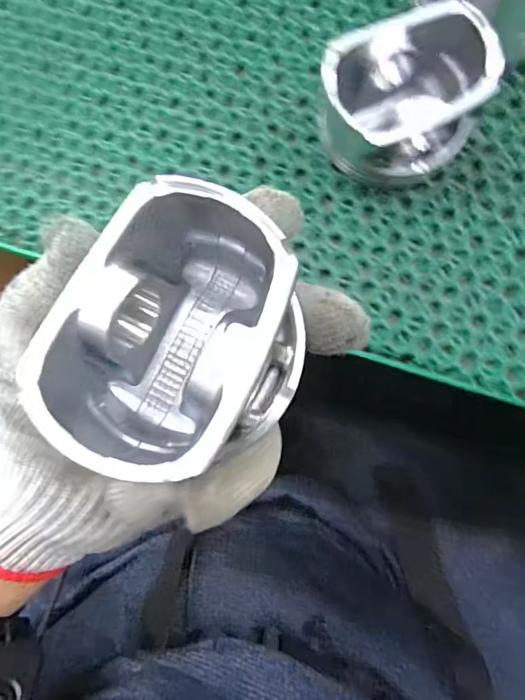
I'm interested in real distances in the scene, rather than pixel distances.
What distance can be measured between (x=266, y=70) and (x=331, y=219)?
9.7 centimetres

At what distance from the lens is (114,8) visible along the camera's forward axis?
0.885 feet

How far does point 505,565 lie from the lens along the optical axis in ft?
1.268

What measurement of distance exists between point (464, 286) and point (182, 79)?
0.199m

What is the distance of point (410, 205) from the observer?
25.6cm

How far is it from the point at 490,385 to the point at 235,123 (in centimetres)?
20.0

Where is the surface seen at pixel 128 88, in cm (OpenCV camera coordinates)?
(-7.9, -15.4, 26.5)

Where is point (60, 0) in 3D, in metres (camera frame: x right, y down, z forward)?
(-0.122, -0.213, 0.271)

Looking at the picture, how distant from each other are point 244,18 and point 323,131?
3.37 inches

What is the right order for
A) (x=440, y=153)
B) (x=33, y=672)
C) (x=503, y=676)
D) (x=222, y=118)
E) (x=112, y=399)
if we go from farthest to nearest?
(x=503, y=676) > (x=222, y=118) > (x=440, y=153) > (x=33, y=672) > (x=112, y=399)

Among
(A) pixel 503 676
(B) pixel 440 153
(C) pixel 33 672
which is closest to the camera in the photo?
(C) pixel 33 672

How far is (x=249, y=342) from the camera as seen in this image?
0.388 feet

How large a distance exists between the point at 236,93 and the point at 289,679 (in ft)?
1.027

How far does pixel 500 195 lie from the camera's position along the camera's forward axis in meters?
0.255

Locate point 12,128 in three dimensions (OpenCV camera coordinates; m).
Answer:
(-0.148, -0.131, 0.264)

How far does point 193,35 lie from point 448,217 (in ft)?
0.595

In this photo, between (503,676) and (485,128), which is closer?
(485,128)

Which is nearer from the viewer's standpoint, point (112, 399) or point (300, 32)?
point (112, 399)

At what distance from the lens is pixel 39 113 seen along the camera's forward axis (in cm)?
26.6

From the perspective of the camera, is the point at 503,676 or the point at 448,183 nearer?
the point at 448,183

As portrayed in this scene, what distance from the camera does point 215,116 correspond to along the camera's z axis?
0.264m

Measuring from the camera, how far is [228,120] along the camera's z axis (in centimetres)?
26.4

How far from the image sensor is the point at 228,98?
10.44 inches
